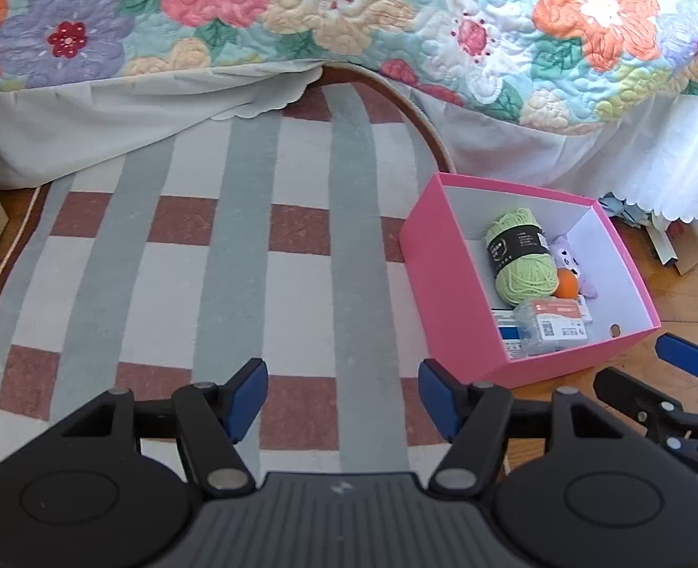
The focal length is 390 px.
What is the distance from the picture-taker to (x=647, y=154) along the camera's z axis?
464 mm

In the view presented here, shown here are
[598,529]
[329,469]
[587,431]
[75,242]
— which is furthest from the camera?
[75,242]

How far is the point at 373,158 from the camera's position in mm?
491

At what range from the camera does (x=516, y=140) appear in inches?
16.60

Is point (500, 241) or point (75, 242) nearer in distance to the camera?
point (75, 242)

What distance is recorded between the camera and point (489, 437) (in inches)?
2.89

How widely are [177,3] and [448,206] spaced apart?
37.3 centimetres

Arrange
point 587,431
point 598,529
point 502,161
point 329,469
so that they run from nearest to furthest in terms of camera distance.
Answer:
point 598,529 → point 587,431 → point 329,469 → point 502,161

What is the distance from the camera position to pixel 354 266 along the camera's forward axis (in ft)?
1.382

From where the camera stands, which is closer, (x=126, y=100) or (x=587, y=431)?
(x=587, y=431)

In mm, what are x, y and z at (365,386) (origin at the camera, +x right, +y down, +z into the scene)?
(15, 95, 352)

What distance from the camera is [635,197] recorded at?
506 millimetres

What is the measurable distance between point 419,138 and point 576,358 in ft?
1.010

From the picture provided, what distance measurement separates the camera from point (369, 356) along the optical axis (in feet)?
1.211

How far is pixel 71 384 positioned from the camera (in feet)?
0.905

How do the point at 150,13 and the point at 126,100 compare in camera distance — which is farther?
the point at 126,100

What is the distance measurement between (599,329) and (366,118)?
42.7cm

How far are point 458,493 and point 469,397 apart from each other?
0.048m

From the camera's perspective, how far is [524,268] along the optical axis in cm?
39.9

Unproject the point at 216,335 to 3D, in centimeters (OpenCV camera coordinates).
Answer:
(-12.2, 4.8, 34.2)

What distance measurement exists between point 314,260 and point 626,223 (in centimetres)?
66.1

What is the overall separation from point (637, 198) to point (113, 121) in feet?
2.532

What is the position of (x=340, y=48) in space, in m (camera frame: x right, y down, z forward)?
(-0.008, -0.257, 0.371)
